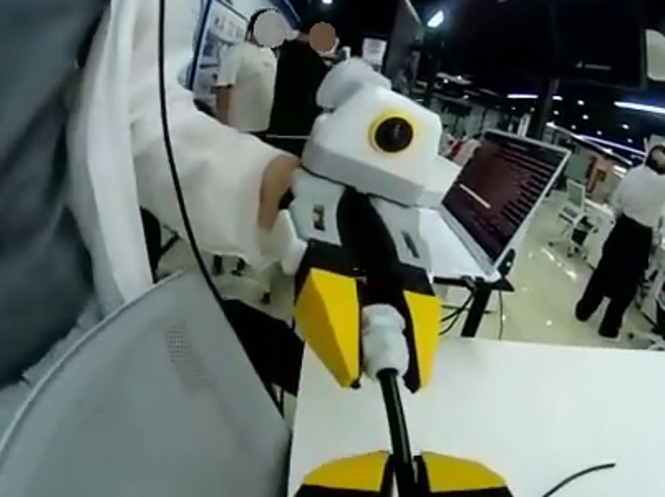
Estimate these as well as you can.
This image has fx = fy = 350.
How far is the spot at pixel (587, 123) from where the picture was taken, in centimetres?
437 centimetres
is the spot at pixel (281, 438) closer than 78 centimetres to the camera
yes
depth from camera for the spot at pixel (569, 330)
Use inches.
83 inches
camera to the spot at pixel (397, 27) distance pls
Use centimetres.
106 centimetres
